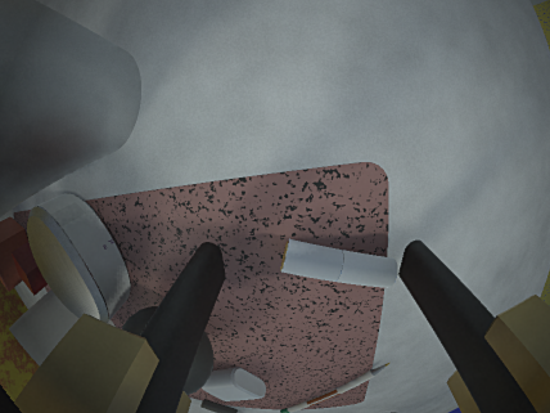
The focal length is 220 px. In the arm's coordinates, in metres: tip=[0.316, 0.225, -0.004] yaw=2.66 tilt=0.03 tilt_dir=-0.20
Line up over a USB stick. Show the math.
USB stick: at (221, 409)
Where the gripper would land: (314, 253)
Gap right in the picture ≈ -0.091 m
Gap up in the picture ≈ -0.235 m
Picture right, in the arm's axes = (cos(yaw), sin(yaw)) = (cos(2.66), sin(2.66)) = (-0.886, 0.463)
Picture up, in the arm's axes = (-sin(yaw), cos(yaw)) = (-0.463, -0.886)
Move = gap right * picture right + gap up * picture up = -0.091 * (-0.886, 0.463) + (-0.235) * (-0.463, -0.886) = (0.189, 0.166) m
Target = tip + move = (0.316, 0.225) + (0.189, 0.166) = (0.505, 0.391) m
Length of the move = sqrt(0.189^2 + 0.166^2) = 0.252 m
Lined up to begin with (within 0.02 m)? 0.252 >= 0.02, so no
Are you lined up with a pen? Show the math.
Pen: at (336, 390)
Where the gripper would land: (314, 253)
Gap right in the picture ≈ 0.027 m
Gap up in the picture ≈ -0.151 m
Picture right, in the arm's axes = (cos(yaw), sin(yaw)) = (cos(2.66), sin(2.66)) = (-0.886, 0.463)
Picture up, in the arm's axes = (-sin(yaw), cos(yaw)) = (-0.463, -0.886)
Move = gap right * picture right + gap up * picture up = 0.027 * (-0.886, 0.463) + (-0.151) * (-0.463, -0.886) = (0.046, 0.146) m
Target = tip + move = (0.316, 0.225) + (0.046, 0.146) = (0.362, 0.371) m
Length of the move = sqrt(0.046^2 + 0.146^2) = 0.153 m
Lined up (within 0.02 m)? 0.153 >= 0.02, so no
